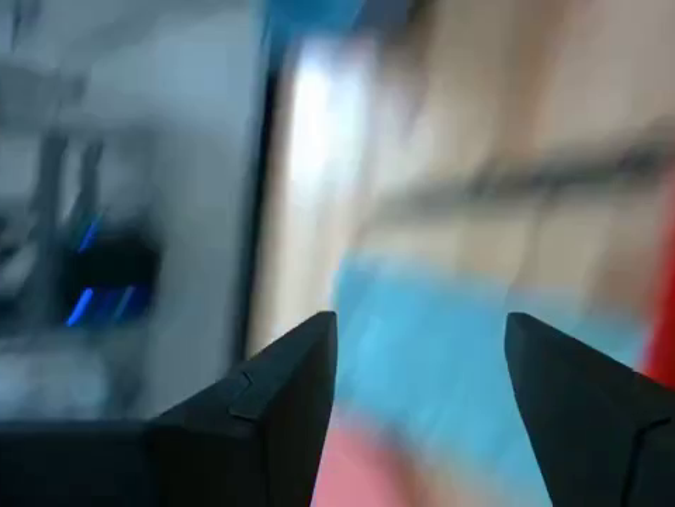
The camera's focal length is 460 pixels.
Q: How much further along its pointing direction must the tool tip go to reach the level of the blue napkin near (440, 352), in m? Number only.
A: 0.171
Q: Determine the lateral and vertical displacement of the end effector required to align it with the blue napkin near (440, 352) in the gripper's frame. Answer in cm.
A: 2.6 to the right, 11.1 down
